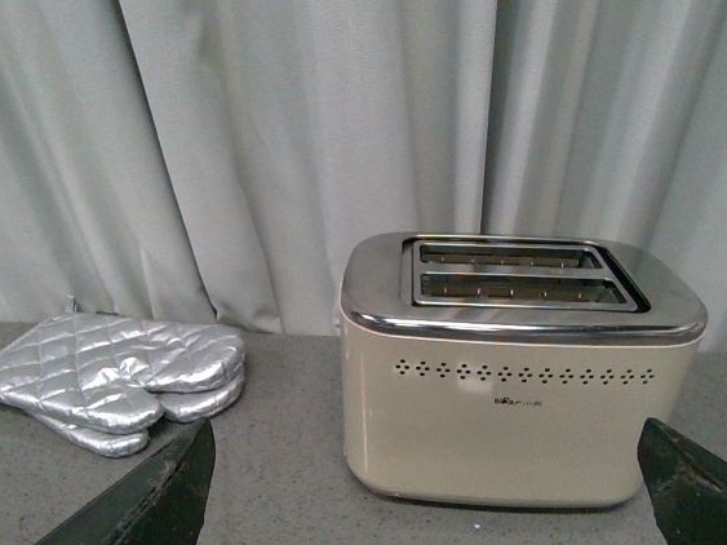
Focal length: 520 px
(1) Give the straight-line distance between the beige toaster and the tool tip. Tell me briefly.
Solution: It's 24.4 centimetres.
